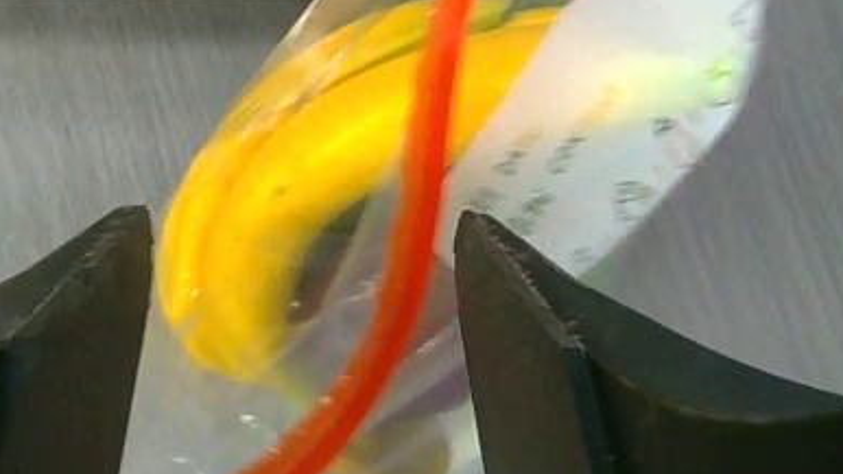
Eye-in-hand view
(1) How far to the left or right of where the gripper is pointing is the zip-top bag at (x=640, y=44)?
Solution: 2.8 in right
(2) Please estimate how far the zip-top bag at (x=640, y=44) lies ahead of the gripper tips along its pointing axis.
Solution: Around 2.0 in
